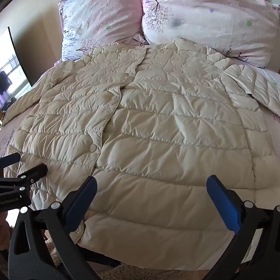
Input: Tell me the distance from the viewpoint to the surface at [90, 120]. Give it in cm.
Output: Around 18.8cm.
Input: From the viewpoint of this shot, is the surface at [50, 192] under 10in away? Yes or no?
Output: yes
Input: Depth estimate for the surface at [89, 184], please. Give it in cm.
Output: 9.8cm from the camera.
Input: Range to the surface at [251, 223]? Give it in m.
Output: Estimated at 0.041m.
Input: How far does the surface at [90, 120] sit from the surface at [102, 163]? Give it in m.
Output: Approximately 0.074m.
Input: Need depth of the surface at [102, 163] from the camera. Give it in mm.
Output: That's 150mm.
